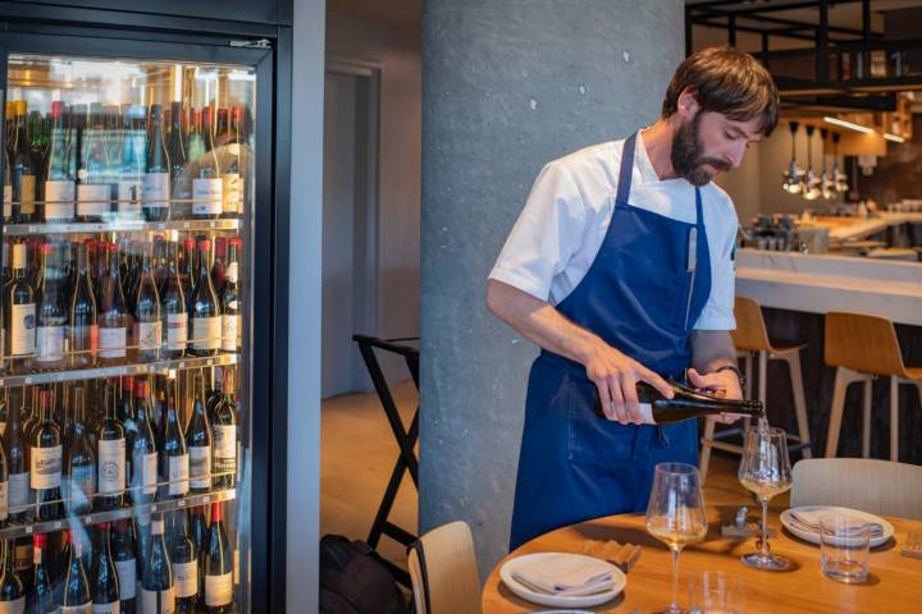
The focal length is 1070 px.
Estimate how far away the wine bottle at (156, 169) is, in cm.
291.6
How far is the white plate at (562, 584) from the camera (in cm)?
167.0
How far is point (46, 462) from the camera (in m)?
2.825
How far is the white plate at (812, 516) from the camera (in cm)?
200.4
